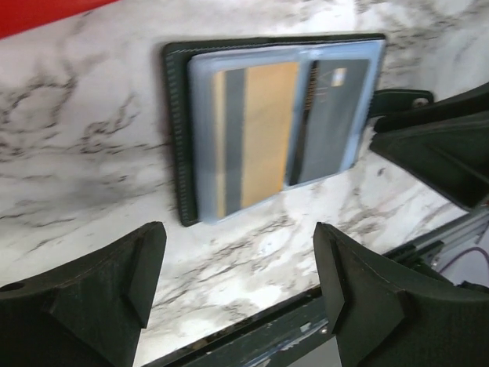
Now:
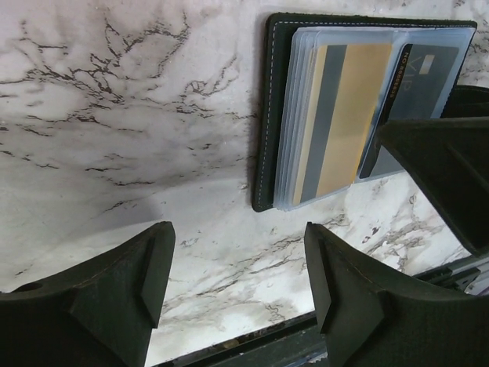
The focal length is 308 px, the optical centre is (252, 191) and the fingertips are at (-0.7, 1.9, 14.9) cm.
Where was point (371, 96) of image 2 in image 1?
[284, 111]
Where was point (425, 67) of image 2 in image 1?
[338, 80]
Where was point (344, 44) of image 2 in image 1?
[243, 67]
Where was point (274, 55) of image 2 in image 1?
[175, 85]
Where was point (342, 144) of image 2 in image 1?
[262, 158]
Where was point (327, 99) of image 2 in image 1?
[236, 119]
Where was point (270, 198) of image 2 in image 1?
[196, 216]
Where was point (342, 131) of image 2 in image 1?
[258, 146]
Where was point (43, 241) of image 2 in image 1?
out of view
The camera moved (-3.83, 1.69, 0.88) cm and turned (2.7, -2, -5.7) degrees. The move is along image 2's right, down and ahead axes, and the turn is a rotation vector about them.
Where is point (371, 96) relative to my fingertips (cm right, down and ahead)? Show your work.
In image 1: (284, 111)
Lens distortion: small
With the camera's turn undone = (284, 111) rotated by (-2.7, 2, 5.7) degrees = (302, 130)
Parallax in x = 302 - 371 = -69 px
Pixels from centre = 302 - 252 = 50 px
Depth = (focal length · move right - pixels from centre · move ahead) / parallax = (308 · (-3.83) - 50 · 0.88) / (-69) = (-1179.64 - 44) / (-69) = -1223.64 / (-69) = 17.7 cm
Right of the camera = (x - centre x) · depth / focal length = (371 - 252) · 17.7 / 308 = 6.8 cm
Down from the camera = (y - centre y) · depth / focal length = (96 - 191) · 17.7 / 308 = -5.5 cm
From the fingertips = (right, down, depth) - fingertips = (6.8, -5.5, 17.7) - (-0.7, 1.9, 14.9) = (7.5, -7.4, 2.8) cm
If I closed now, would that point be between the fingertips? no
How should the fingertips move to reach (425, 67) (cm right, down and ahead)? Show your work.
In image 1: (338, 80)
Lens distortion: small
With the camera's turn undone = (338, 80) rotated by (-2.7, 2, 5.7) degrees = (358, 105)
Parallax in x = 358 - 425 = -67 px
Pixels from centre = 358 - 252 = 106 px
Depth = (focal length · move right - pixels from centre · move ahead) / parallax = (308 · (-3.83) - 106 · 0.88) / (-67) = (-1179.64 - 93.28) / (-67) = -1272.92 / (-67) = 19.0 cm
Right of the camera = (x - centre x) · depth / focal length = (425 - 252) · 19.0 / 308 = 10.7 cm
Down from the camera = (y - centre y) · depth / focal length = (67 - 191) · 19.0 / 308 = -7.6 cm
From the fingertips = (right, down, depth) - fingertips = (10.7, -7.6, 19.0) - (-0.7, 1.9, 14.9) = (11.4, -9.5, 4.1) cm
If I closed now, would that point be between the fingertips? no
